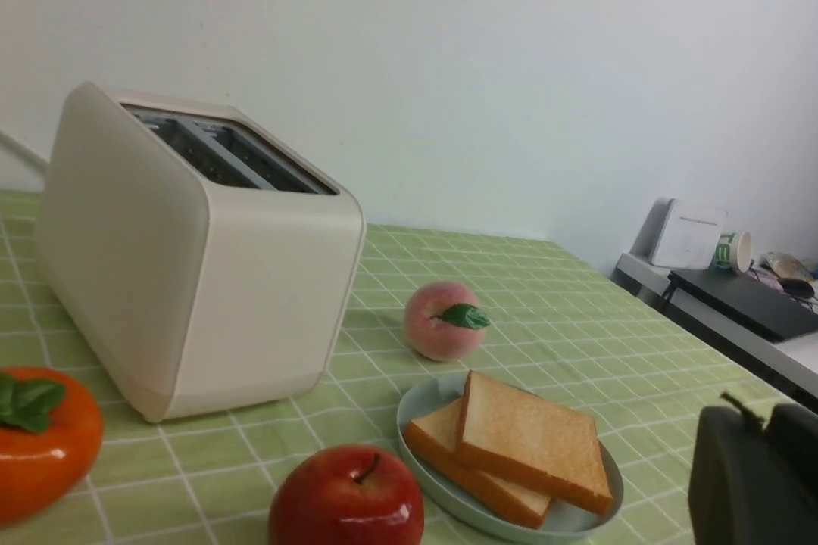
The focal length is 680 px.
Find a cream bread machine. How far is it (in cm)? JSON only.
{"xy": [190, 266], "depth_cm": 38.1}
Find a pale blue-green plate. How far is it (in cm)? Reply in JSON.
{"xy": [420, 397], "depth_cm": 55.6}
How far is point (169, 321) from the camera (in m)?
0.392
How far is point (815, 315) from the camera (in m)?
1.510
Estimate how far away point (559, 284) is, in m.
1.009
